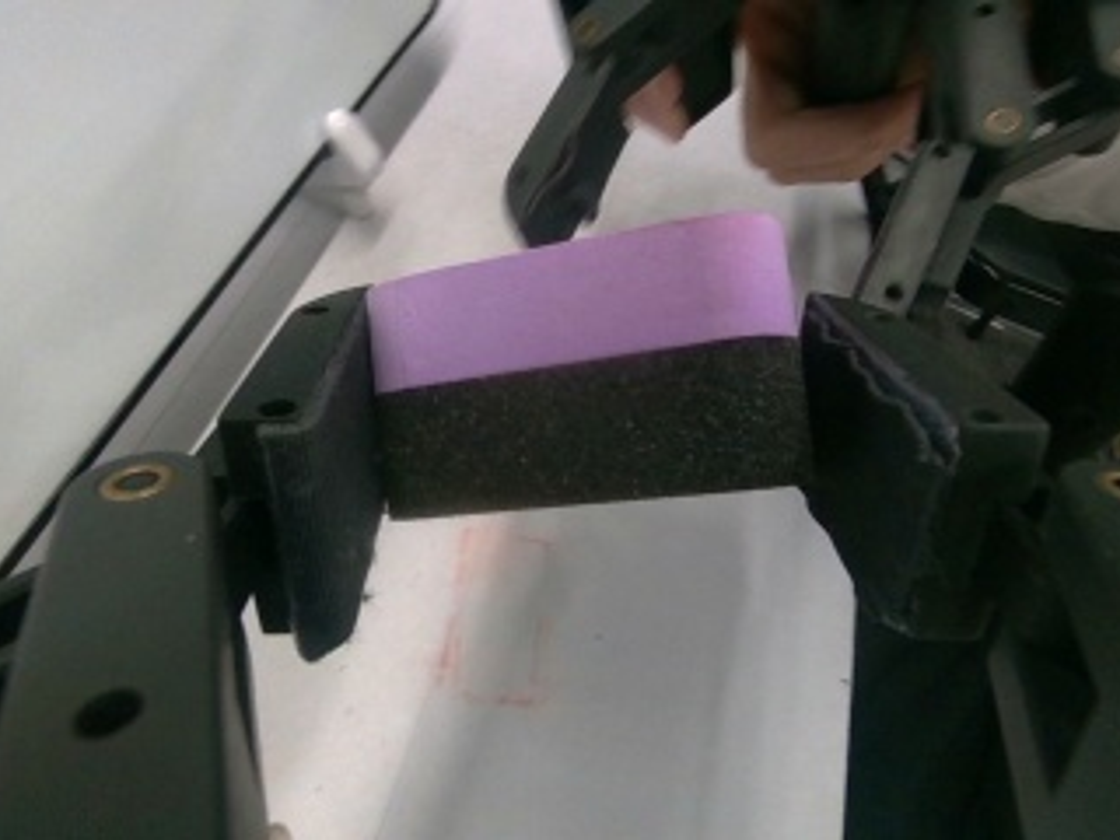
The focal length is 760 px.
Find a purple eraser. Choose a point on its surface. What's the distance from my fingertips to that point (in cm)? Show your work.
Where the fingertips would meet: at (576, 387), depth ≈ 10.8 cm
Purple eraser: at (680, 285), depth ≈ 9.9 cm
Ahead = object depth − fingertip depth = 9.9 − 10.8 = -0.9 cm
Right of the fingertips ≈ 1.3 cm
Down from the fingertips ≈ -1.3 cm
Total distance = √(ahead² + right² + down²) = √((-0.9)² + 1.3² + (-1.3)²) = 2.0 cm
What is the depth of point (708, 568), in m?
0.219
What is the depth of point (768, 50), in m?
0.180
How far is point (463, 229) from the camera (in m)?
0.265
